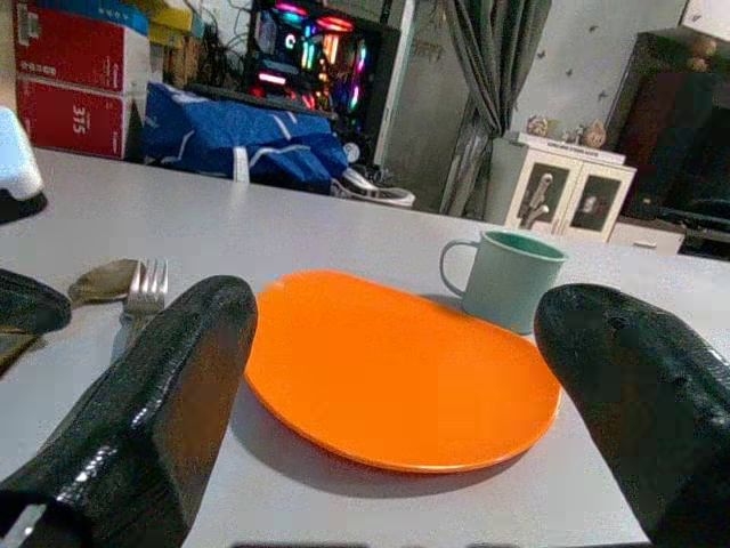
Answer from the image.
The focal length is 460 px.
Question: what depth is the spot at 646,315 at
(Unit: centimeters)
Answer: The depth is 7.6 centimeters.

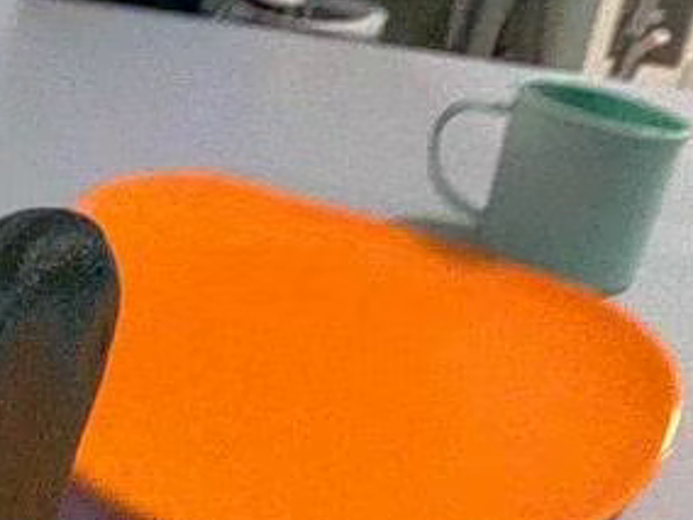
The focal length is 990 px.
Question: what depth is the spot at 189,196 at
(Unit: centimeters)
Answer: The depth is 41.7 centimeters.

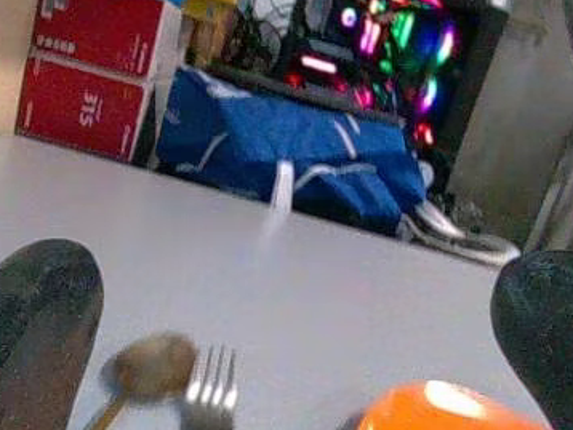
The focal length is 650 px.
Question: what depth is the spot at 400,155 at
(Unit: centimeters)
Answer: The depth is 91.5 centimeters.

